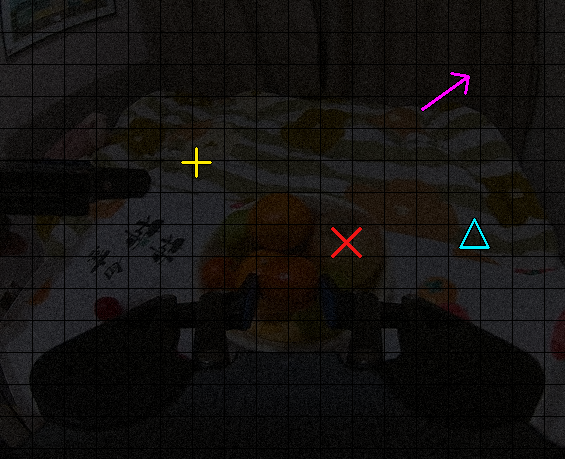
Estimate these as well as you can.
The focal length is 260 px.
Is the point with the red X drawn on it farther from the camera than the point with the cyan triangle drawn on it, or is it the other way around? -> point with the cyan triangle drawn on it
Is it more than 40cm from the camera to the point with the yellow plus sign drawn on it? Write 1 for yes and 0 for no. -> 1
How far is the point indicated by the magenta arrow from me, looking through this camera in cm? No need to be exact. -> 84
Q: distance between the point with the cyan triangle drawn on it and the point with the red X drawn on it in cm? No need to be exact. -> 45
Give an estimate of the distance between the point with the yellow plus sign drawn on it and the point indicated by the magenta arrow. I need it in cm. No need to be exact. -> 121
